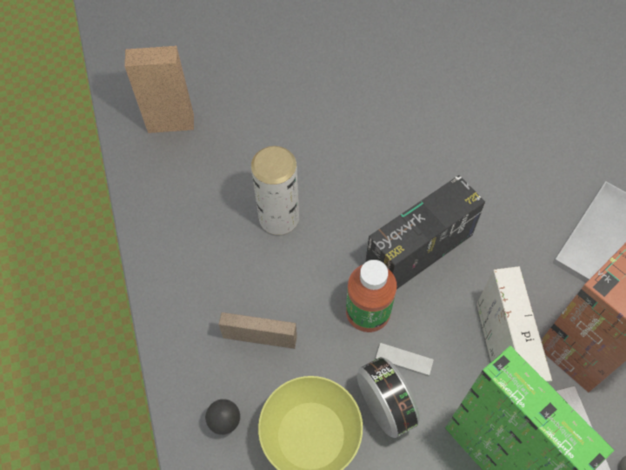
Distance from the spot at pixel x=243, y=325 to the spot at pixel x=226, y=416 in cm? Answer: 10.4cm
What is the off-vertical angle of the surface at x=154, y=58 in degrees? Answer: 89 deg
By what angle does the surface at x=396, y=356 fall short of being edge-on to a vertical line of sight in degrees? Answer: 90 deg
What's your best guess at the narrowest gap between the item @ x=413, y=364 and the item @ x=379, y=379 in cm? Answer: 2.1cm
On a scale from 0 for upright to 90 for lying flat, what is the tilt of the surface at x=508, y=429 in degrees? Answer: 0 deg
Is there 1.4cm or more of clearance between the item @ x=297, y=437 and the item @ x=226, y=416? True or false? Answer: True
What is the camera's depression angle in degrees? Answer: 62 deg
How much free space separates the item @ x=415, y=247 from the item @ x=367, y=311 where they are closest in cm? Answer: 0.5cm
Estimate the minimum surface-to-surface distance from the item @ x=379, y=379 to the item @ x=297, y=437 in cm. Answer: 1.7cm
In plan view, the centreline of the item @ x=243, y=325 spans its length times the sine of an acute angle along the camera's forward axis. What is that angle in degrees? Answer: 9 deg
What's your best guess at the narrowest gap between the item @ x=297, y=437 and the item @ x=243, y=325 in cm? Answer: 5.0cm
